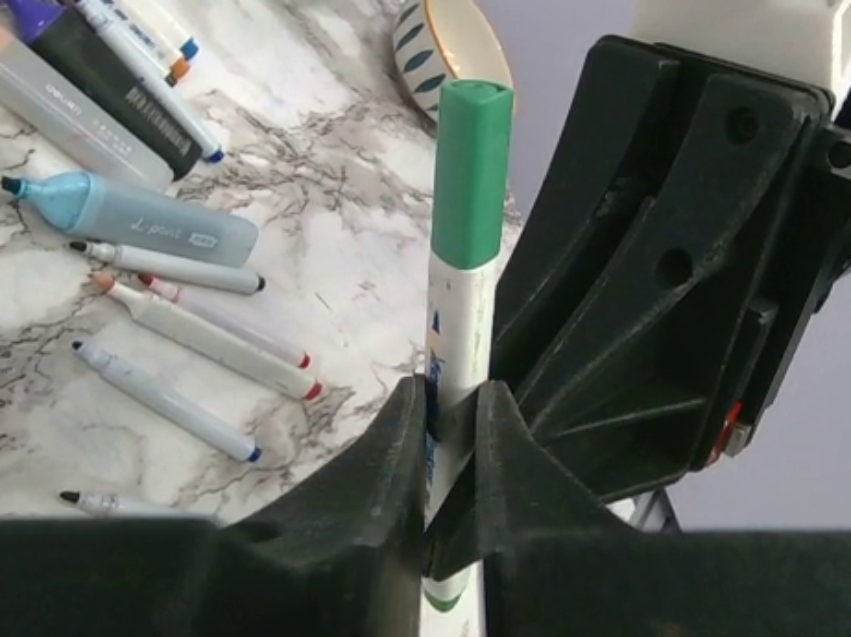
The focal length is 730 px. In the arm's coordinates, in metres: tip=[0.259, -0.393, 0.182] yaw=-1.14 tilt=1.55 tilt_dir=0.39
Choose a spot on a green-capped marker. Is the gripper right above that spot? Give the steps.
Green-capped marker: at (473, 106)
Where the gripper would land: (457, 400)
Offset right in the picture: about -0.047 m, ignoring height (the point only appears right of the landing spot because of the viewpoint)
Offset up in the picture: about 0.018 m
Picture right, in the arm's axes = (cos(yaw), sin(yaw)) = (cos(-1.14), sin(-1.14)) = (0.418, -0.909)
Picture up, in the arm's axes = (-sin(yaw), cos(yaw)) = (0.909, 0.418)
Move = offset right * picture right + offset up * picture up = -0.047 * (0.418, -0.909) + 0.018 * (0.909, 0.418) = (-0.003, 0.050) m
Target = tip + move = (0.259, -0.393) + (-0.003, 0.050) = (0.256, -0.343) m
Length of the move = sqrt((-0.003)^2 + 0.050^2) = 0.050 m
Lined up (within 0.02 m)? 0.050 >= 0.02, so no
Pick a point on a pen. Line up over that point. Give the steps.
Pen: at (170, 403)
Where the gripper would land: (457, 400)
Offset right in the picture: about 0.029 m, ignoring height (the point only appears left of the landing spot because of the viewpoint)
Offset up in the picture: about 0.063 m
Picture right, in the arm's axes = (cos(yaw), sin(yaw)) = (cos(-1.14), sin(-1.14)) = (0.418, -0.909)
Picture up, in the arm's axes = (-sin(yaw), cos(yaw)) = (0.909, 0.418)
Move = offset right * picture right + offset up * picture up = 0.029 * (0.418, -0.909) + 0.063 * (0.909, 0.418) = (0.069, 0.000) m
Target = tip + move = (0.259, -0.393) + (0.069, 0.000) = (0.328, -0.393) m
Length of the move = sqrt(0.069^2 + 0.000^2) = 0.069 m
Lined up before the move (within 0.02 m)? 0.069 >= 0.02, so no
